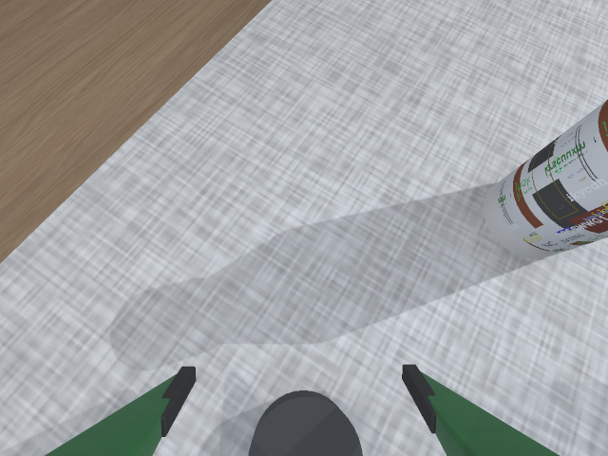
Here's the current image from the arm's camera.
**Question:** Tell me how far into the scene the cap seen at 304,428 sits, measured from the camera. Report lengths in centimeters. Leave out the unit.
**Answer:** 13

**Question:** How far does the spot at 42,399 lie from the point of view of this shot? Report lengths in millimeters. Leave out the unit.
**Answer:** 149

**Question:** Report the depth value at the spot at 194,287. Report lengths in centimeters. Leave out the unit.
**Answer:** 17

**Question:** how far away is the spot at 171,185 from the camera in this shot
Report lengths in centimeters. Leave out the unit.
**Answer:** 19

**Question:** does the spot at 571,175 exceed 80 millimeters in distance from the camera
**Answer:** Yes

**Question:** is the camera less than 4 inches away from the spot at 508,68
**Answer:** No

